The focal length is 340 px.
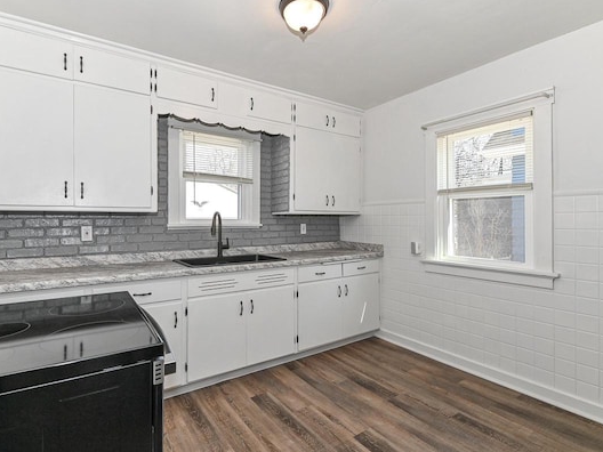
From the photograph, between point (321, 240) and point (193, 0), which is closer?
point (193, 0)

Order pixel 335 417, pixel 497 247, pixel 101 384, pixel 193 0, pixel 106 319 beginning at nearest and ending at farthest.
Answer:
pixel 101 384
pixel 106 319
pixel 193 0
pixel 335 417
pixel 497 247

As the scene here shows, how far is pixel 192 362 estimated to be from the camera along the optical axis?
2426mm

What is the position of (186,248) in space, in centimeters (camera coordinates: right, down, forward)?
(-103, 20, 300)

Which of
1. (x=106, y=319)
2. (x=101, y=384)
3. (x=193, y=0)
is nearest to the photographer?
(x=101, y=384)

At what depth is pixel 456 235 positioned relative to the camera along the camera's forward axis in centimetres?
315

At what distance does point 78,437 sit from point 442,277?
9.58ft

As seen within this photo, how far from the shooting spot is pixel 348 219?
4.05 meters

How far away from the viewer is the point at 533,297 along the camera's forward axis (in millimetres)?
2588

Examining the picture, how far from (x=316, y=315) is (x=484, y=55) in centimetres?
250

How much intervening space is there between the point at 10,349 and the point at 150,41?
2108mm

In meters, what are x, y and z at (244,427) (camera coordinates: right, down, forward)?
(-0.35, 1.23, 2.09)

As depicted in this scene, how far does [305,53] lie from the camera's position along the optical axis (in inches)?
98.7

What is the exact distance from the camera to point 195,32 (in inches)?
85.5

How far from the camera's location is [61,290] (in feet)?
6.32

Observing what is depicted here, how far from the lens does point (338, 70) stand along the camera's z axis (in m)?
2.81

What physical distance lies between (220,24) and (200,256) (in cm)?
186

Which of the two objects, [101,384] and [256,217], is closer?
[101,384]

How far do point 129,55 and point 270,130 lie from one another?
126 centimetres

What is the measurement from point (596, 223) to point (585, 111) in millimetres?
728

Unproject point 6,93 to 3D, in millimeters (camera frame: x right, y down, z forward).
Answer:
(-1799, -811, 1952)

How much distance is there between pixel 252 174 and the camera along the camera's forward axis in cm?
343

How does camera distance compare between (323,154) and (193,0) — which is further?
(323,154)
